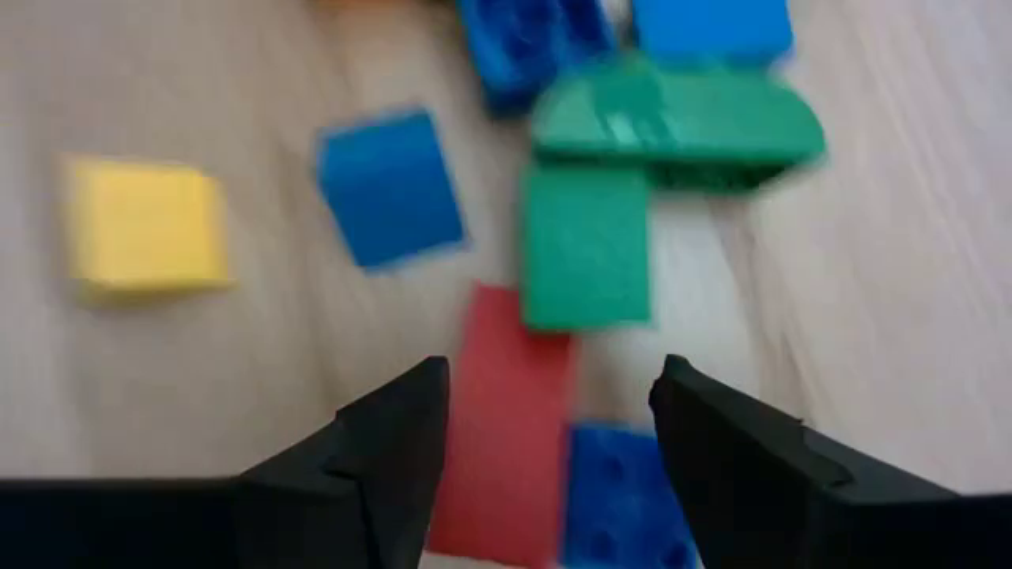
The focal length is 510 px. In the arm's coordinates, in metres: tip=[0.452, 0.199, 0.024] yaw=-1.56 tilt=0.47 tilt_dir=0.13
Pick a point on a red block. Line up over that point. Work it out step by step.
Red block: pixel (509, 414)
Where the gripper would land: (555, 371)
Gap right in the picture: about -0.010 m
Gap up in the picture: about -0.009 m
Picture right, in the arm's axes = (cos(yaw), sin(yaw)) = (cos(-1.56), sin(-1.56)) = (0.011, -1.000)
Picture up, in the arm's axes = (-sin(yaw), cos(yaw)) = (1.000, 0.011)
Move = gap right * picture right + gap up * picture up = -0.010 * (0.011, -1.000) + (-0.009) * (1.000, 0.011) = (-0.009, 0.010) m
Target = tip + move = (0.452, 0.199) + (-0.009, 0.010) = (0.443, 0.209) m
Distance to move = sqrt((-0.009)^2 + 0.010^2) = 0.013 m
Lined up before the move (within 0.02 m)? 0.013 < 0.02, so yes
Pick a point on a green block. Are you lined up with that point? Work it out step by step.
Green block: pixel (585, 245)
Where the gripper would land: (555, 371)
Gap right in the picture: about 0.007 m
Gap up in the picture: about 0.028 m
Picture right, in the arm's axes = (cos(yaw), sin(yaw)) = (cos(-1.56), sin(-1.56)) = (0.011, -1.000)
Picture up, in the arm's axes = (-sin(yaw), cos(yaw)) = (1.000, 0.011)
Move = gap right * picture right + gap up * picture up = 0.007 * (0.011, -1.000) + 0.028 * (1.000, 0.011) = (0.028, -0.007) m
Target = tip + move = (0.452, 0.199) + (0.028, -0.007) = (0.480, 0.192) m
Distance to move = sqrt(0.028^2 + (-0.007)^2) = 0.029 m
Lined up (within 0.02 m)? 0.029 >= 0.02, so no
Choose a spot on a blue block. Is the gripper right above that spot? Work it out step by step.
Blue block: pixel (389, 187)
Where the gripper would land: (555, 371)
Gap right in the picture: about -0.040 m
Gap up in the picture: about 0.044 m
Picture right, in the arm's axes = (cos(yaw), sin(yaw)) = (cos(-1.56), sin(-1.56)) = (0.011, -1.000)
Picture up, in the arm's axes = (-sin(yaw), cos(yaw)) = (1.000, 0.011)
Move = gap right * picture right + gap up * picture up = -0.040 * (0.011, -1.000) + 0.044 * (1.000, 0.011) = (0.044, 0.040) m
Target = tip + move = (0.452, 0.199) + (0.044, 0.040) = (0.496, 0.239) m
Distance to move = sqrt(0.044^2 + 0.040^2) = 0.059 m
Lined up (within 0.02 m)? 0.059 >= 0.02, so no
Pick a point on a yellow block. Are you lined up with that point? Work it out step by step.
Yellow block: pixel (146, 226)
Where the gripper would land: (555, 371)
Gap right in the picture: about -0.100 m
Gap up in the picture: about 0.035 m
Picture right, in the arm's axes = (cos(yaw), sin(yaw)) = (cos(-1.56), sin(-1.56)) = (0.011, -1.000)
Picture up, in the arm's axes = (-sin(yaw), cos(yaw)) = (1.000, 0.011)
Move = gap right * picture right + gap up * picture up = -0.100 * (0.011, -1.000) + 0.035 * (1.000, 0.011) = (0.034, 0.100) m
Target = tip + move = (0.452, 0.199) + (0.034, 0.100) = (0.486, 0.299) m
Distance to move = sqrt(0.034^2 + 0.100^2) = 0.106 m
Lined up (within 0.02 m)? 0.106 >= 0.02, so no
